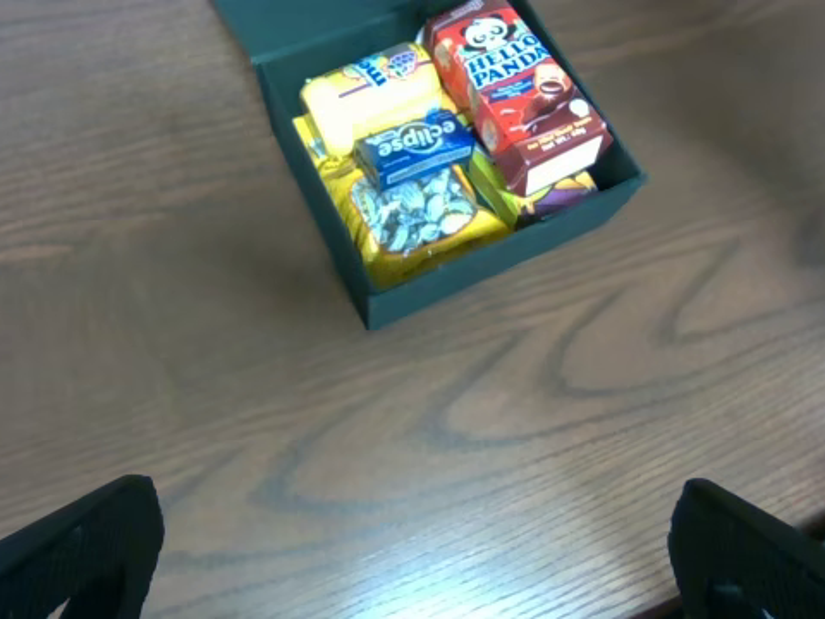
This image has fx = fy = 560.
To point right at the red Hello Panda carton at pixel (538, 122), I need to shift 0.08 m to the right and 0.02 m up.
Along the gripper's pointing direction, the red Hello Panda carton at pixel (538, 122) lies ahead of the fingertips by 0.30 m.
